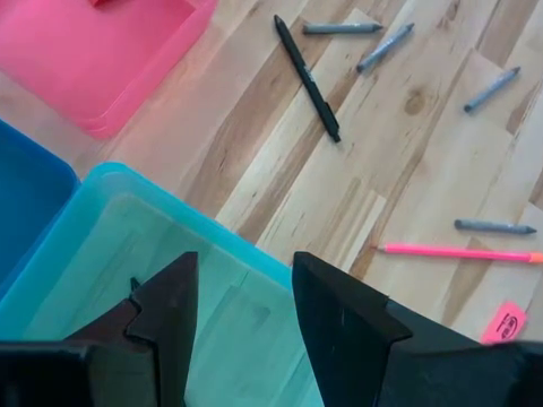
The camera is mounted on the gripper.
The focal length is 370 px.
Prompt: Left or right of the claw is the pink pencil @ [393, 248]?
Response: The lateral correction needed for the pink pencil @ [393, 248] is to the right.

Prompt: How far does the hand have to reach forward to get level with the pink eraser @ [511, 317]? No need to be exact.
Response: Along where the gripper points, the separation between its tips and the pink eraser @ [511, 317] is 20 centimeters.

Prompt: Side offset from my fingertips to the pink eraser @ [511, 317]? No need to be exact.
Response: The off-center distance of the pink eraser @ [511, 317] from the gripper centerline is 28 centimeters right.

Prompt: I need the approach-axis distance from the fingertips to the pink pencil @ [393, 248]. No need to be exact.
Response: In the gripper's forward direction, the gap from the tips to the pink pencil @ [393, 248] measures 22 centimeters.

